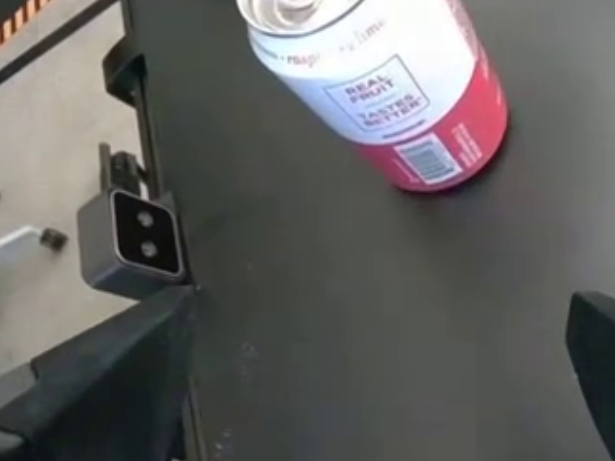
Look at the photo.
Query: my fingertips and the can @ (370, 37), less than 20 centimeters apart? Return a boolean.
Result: True
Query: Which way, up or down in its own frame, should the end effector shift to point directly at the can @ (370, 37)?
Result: Up
